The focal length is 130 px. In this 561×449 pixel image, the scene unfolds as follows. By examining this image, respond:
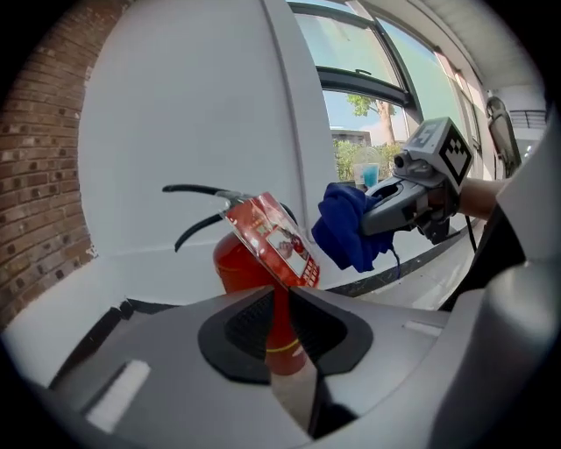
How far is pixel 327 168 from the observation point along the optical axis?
1.042ft

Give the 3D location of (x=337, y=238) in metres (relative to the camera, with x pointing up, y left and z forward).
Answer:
(-0.020, -0.071, 0.154)

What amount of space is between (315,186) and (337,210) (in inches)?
7.81

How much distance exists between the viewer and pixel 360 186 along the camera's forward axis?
1.245 feet

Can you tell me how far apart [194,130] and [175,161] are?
0.101 meters

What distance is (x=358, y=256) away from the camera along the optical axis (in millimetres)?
148

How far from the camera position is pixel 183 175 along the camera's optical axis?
1.012 ft

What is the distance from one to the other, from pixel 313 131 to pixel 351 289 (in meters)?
0.551

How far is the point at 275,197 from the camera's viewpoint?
13.75 inches

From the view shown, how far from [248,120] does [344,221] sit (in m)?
0.338

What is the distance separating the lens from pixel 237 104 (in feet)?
0.891

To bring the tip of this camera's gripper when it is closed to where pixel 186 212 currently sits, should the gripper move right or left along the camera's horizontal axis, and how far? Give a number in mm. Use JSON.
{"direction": "left", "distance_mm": 277}

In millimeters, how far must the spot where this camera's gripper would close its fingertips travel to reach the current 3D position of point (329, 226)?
82

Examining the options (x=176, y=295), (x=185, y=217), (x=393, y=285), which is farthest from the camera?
(x=393, y=285)

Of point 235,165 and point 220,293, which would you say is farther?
point 220,293

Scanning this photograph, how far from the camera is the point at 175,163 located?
0.296 metres

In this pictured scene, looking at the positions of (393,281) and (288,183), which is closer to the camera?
(288,183)

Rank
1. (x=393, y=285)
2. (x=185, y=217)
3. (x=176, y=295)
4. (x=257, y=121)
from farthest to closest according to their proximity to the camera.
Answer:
(x=393, y=285)
(x=176, y=295)
(x=185, y=217)
(x=257, y=121)

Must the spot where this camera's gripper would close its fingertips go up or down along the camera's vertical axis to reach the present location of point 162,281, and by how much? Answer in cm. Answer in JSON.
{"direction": "down", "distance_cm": 16.5}

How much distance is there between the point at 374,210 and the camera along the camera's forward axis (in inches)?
5.54

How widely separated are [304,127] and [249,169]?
17.7cm

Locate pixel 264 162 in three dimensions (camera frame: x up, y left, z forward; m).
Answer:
(0.155, 0.039, 0.322)

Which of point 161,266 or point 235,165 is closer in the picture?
point 235,165

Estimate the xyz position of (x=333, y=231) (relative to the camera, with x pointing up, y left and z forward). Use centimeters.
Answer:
(-1.0, -6.4, 14.9)

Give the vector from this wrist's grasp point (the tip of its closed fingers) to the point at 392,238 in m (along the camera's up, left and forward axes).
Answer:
(0.031, -0.150, 0.042)

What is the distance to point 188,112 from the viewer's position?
0.260 m

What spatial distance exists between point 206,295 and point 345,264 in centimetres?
46.4
